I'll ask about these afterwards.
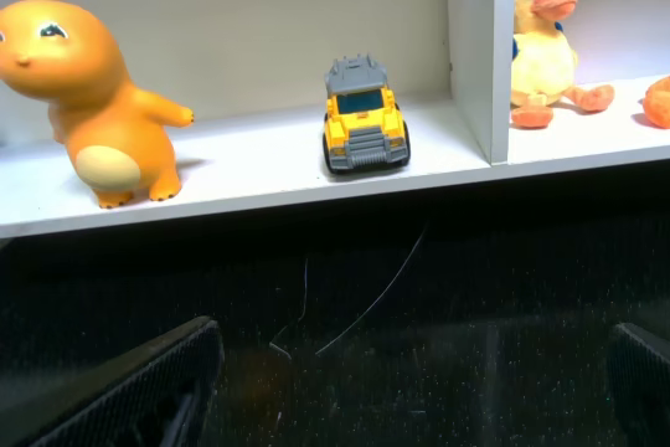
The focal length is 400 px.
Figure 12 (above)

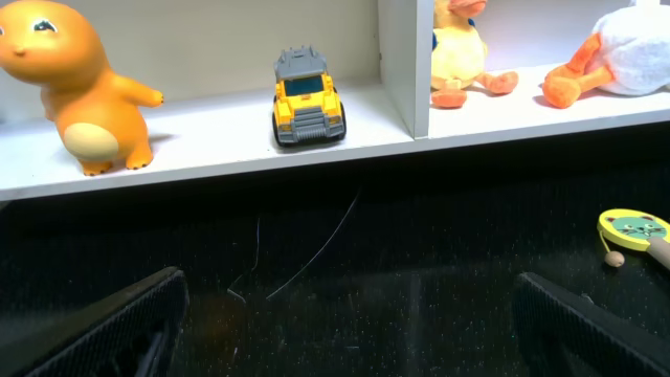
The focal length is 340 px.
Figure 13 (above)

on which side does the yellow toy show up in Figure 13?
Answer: Left.
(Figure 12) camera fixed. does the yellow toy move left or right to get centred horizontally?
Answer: Right.
